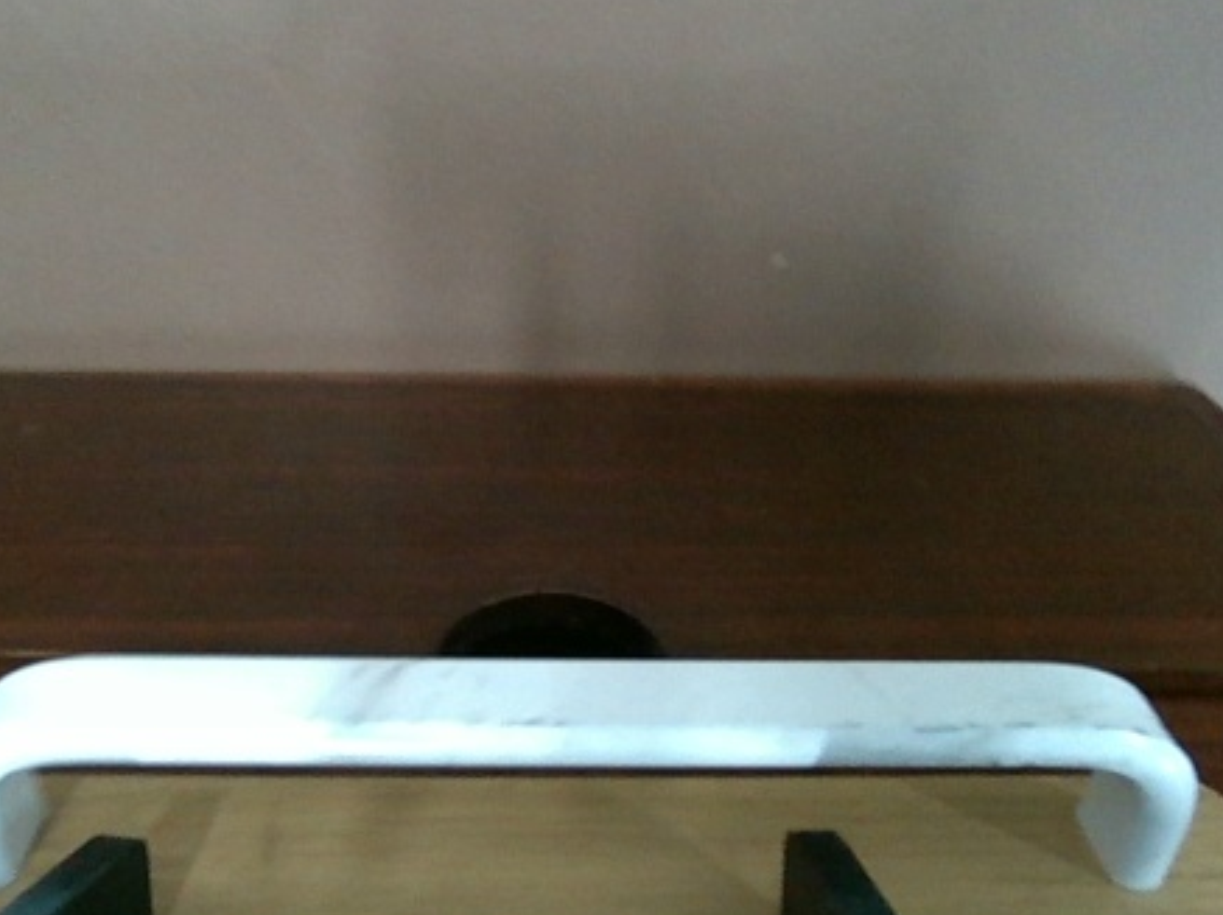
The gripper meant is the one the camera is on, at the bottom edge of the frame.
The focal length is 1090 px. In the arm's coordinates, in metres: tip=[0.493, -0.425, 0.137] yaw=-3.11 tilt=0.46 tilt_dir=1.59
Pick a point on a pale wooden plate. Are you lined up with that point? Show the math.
Pale wooden plate: pixel (549, 866)
Going straight down, the gripper lands at: (490, 407)
Offset right in the image: about 0.013 m
Offset up in the image: about 0.012 m, after correcting for the viewing angle (in raw pixels, the point is below the landing spot)
Image right, in the arm's axes = (cos(yaw), sin(yaw)) = (cos(-3.11), sin(-3.11)) = (-1.000, -0.032)
Image up, in the arm's axes = (-sin(yaw), cos(yaw)) = (0.032, -1.000)
Move = offset right * image right + offset up * image up = 0.013 * (-1.000, -0.032) + 0.012 * (0.032, -1.000) = (-0.013, -0.012) m
Target = tip + move = (0.493, -0.425) + (-0.013, -0.012) = (0.480, -0.437) m
Distance to move = sqrt((-0.013)^2 + (-0.012)^2) = 0.018 m
Lined up (within 0.02 m)? 0.018 < 0.02, so yes
